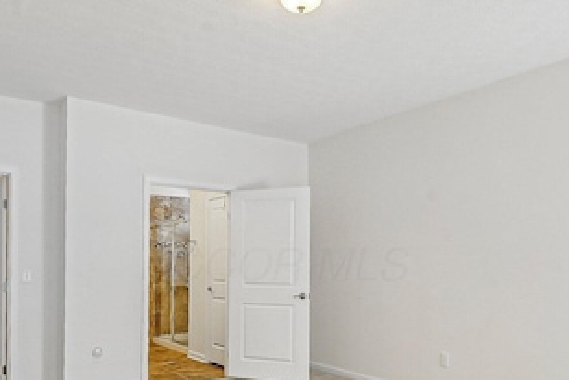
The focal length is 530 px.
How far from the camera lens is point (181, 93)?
4613mm

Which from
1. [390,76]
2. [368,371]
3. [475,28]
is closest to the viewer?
[475,28]

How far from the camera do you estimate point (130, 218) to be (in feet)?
16.1

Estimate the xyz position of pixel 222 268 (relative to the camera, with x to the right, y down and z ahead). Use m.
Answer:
(-0.73, 0.95, 6.17)

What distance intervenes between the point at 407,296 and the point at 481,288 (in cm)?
80

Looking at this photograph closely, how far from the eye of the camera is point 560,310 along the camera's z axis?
3.66m

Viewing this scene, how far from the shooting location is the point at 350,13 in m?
3.22

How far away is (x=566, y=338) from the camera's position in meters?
3.60

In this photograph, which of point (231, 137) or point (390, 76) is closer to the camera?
point (390, 76)

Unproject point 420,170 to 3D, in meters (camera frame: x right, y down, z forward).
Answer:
(1.24, -0.15, 4.87)

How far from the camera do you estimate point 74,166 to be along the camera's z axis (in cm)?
469

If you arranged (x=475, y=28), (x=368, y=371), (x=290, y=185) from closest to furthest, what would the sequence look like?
(x=475, y=28), (x=368, y=371), (x=290, y=185)

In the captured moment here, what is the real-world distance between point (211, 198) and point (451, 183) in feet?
9.95

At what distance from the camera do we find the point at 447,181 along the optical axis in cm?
459

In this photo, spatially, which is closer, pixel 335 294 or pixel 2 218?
pixel 2 218

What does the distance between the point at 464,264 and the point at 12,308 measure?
3.86 meters

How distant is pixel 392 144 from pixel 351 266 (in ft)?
4.32

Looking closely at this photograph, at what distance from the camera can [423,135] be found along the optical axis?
4.87 metres

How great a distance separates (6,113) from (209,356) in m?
3.47

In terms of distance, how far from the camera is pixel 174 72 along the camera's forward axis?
4.16 metres

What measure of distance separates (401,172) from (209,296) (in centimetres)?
281

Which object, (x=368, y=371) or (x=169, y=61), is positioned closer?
(x=169, y=61)

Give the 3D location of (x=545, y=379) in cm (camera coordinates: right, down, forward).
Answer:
(190, 138, 366)
